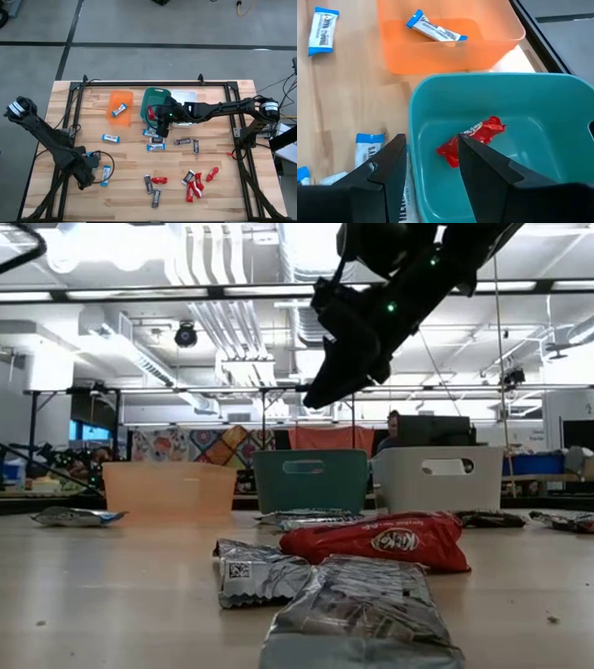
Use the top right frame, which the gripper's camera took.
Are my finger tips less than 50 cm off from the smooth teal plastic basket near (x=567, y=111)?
Yes

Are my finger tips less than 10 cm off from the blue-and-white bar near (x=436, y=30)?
No

